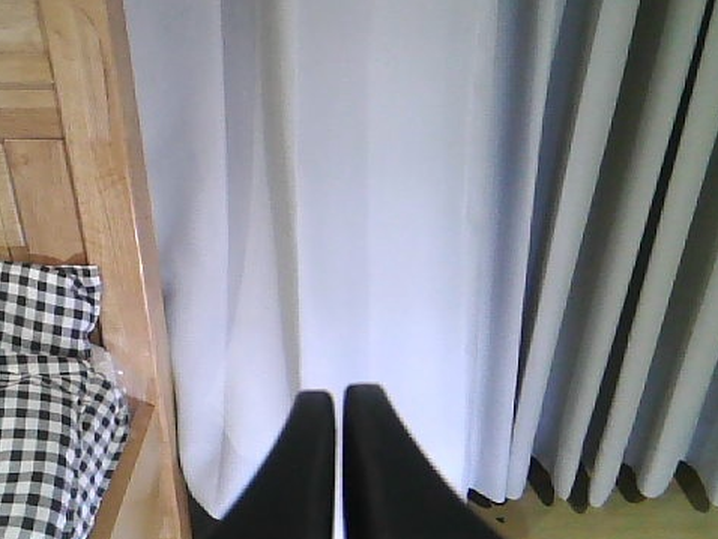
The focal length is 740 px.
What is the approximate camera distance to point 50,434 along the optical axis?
0.68 m

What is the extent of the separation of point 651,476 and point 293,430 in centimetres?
133.2

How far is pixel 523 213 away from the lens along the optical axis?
1012 mm

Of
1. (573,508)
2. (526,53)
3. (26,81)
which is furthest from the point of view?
(573,508)

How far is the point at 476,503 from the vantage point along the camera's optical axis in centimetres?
133.4

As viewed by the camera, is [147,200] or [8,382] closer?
[8,382]

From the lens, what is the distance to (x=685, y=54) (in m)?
0.91

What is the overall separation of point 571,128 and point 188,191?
1.619ft

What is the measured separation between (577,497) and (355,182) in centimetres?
78.9

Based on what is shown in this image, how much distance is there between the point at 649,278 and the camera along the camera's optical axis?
106.1 cm

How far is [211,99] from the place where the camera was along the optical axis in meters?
0.88

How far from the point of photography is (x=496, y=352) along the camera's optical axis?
3.722 feet

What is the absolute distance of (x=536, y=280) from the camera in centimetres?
109.6

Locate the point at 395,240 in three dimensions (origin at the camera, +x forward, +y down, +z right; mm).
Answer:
(924, -35, 46)

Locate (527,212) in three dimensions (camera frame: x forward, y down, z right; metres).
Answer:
(1.009, -0.076, 0.227)

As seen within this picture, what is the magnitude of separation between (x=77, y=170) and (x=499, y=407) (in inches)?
28.98

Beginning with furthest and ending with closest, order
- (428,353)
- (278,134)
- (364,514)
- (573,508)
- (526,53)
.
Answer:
1. (573,508)
2. (428,353)
3. (526,53)
4. (278,134)
5. (364,514)

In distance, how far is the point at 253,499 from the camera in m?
0.09

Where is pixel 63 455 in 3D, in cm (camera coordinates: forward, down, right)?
(67.7, 16.9, -26.8)

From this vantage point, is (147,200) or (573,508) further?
(573,508)

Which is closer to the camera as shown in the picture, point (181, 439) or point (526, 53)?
point (526, 53)

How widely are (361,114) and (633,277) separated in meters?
0.51

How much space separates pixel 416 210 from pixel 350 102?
15.5 cm
